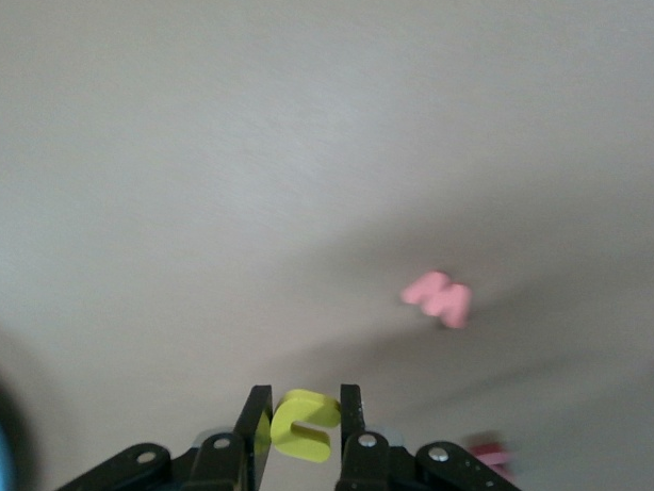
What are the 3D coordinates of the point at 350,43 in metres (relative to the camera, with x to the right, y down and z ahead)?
(0.013, -0.109, 0.222)

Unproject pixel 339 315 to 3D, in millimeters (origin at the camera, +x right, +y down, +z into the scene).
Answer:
(7, 42, 243)

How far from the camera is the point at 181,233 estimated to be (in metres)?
0.247

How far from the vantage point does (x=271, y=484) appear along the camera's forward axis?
26.3 cm

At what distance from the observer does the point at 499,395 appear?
239mm

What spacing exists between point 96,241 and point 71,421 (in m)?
0.124

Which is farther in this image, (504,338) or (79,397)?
(79,397)

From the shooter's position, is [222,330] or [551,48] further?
[222,330]

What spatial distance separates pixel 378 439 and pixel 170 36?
231 millimetres

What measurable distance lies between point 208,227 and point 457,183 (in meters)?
0.145

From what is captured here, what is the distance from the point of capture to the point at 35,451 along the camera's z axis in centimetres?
27.7

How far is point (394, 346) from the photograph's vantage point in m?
0.242

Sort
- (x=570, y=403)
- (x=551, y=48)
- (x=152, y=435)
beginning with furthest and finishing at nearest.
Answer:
(x=152, y=435)
(x=570, y=403)
(x=551, y=48)

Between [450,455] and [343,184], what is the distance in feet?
0.514

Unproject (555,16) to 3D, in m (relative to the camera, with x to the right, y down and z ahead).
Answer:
(0.117, -0.117, 0.210)

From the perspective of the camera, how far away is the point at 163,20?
23.1 centimetres

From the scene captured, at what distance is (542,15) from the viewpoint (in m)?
0.211

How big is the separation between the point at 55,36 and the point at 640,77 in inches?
12.57

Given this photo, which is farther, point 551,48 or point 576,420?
point 576,420

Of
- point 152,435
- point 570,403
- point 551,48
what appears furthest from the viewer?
point 152,435

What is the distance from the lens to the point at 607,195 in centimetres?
21.8

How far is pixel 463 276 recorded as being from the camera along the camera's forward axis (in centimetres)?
23.2

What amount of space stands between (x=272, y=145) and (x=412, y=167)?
0.261 feet
